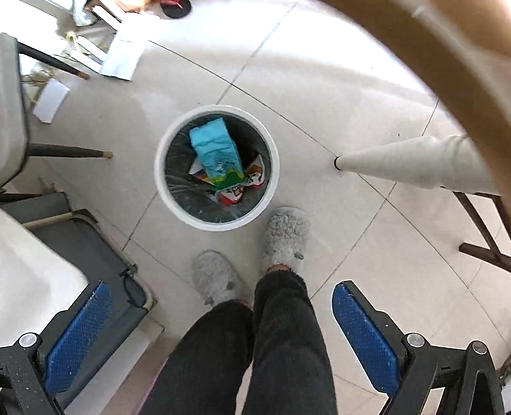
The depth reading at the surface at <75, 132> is 79.0 cm.
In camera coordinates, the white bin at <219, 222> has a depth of 55.4 cm.
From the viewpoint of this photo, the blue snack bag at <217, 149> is 56.7 cm away.
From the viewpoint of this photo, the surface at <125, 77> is 74.7 cm away.
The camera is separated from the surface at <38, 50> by 48.5 cm.
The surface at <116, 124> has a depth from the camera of 78.4 cm.
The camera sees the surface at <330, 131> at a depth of 76.9 cm.
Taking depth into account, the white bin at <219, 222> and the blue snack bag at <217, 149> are 16.0 cm apart.
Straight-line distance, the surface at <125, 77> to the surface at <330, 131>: 70.0 cm.
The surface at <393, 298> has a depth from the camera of 83.2 cm.
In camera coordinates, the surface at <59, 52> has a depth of 70.4 cm.
